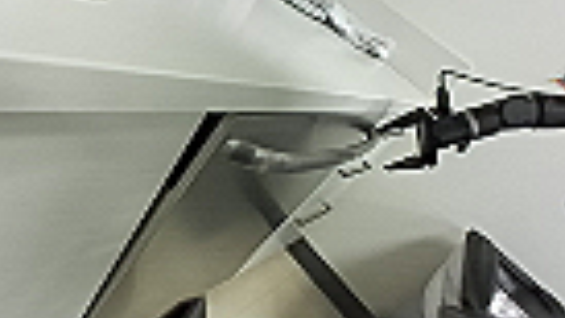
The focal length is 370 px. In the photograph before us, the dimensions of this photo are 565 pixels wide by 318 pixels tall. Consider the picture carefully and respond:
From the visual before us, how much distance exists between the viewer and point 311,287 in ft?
5.252

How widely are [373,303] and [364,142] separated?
99.6cm

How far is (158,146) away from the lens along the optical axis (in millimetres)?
402

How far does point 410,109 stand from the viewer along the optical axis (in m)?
1.047

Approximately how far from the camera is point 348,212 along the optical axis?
1.528m

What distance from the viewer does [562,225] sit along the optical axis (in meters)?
1.230

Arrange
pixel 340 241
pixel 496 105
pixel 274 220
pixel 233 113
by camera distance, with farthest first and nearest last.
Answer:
pixel 340 241 > pixel 274 220 > pixel 496 105 > pixel 233 113

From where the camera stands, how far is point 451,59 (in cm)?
130.5

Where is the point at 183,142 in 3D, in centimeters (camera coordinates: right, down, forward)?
(-11.6, -1.9, 43.0)

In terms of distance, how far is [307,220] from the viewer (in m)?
1.400

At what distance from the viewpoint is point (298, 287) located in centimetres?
155.4

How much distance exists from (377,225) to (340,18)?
784 millimetres

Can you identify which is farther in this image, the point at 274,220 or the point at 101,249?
the point at 274,220

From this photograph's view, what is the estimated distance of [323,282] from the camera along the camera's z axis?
63.51 inches

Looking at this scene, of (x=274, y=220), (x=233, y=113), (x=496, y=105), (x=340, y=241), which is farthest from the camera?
(x=340, y=241)

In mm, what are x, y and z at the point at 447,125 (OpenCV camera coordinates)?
(325, -66, 762)

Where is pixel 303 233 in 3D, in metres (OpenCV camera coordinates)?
(0.086, 0.319, 1.624)

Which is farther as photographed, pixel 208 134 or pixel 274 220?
pixel 274 220

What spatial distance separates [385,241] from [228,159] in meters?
1.142

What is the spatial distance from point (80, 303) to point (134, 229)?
17.5cm

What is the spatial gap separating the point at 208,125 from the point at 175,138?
1.68 inches

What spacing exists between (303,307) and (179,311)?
1.473 meters

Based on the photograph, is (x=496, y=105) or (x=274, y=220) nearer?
(x=496, y=105)
